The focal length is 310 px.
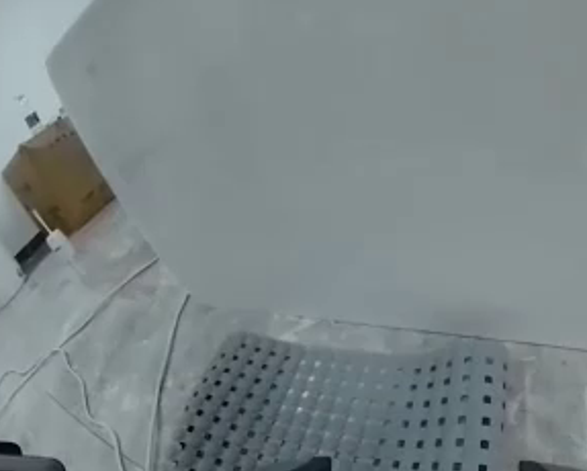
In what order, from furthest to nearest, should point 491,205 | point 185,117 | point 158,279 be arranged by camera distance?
point 158,279, point 185,117, point 491,205

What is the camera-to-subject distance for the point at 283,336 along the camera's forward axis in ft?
1.83

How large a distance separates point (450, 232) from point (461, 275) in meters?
0.07

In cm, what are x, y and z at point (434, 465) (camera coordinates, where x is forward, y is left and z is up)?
(24.8, -13.3, -24.7)

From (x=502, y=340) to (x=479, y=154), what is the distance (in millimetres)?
289

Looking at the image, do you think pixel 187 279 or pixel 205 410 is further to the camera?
pixel 187 279

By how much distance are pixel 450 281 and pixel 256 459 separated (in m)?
0.37

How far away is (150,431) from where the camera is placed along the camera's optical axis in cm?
51.4

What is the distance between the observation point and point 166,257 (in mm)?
694

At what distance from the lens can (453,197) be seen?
29.9cm

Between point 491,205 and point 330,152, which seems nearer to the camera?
point 491,205

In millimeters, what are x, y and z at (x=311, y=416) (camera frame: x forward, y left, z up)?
(402, -10, -253)

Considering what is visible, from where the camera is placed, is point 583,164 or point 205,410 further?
point 205,410

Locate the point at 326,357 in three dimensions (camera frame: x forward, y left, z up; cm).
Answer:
(47.6, -4.4, -19.2)

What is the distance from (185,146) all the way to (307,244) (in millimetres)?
219

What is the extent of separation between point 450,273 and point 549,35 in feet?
0.92

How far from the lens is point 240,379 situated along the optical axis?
0.48 metres

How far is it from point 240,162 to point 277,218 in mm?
88

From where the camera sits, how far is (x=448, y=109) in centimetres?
25.3

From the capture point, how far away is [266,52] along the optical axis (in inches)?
12.22

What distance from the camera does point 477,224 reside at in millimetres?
298

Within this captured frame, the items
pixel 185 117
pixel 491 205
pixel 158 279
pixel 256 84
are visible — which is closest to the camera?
pixel 491 205

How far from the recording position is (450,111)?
0.25 meters
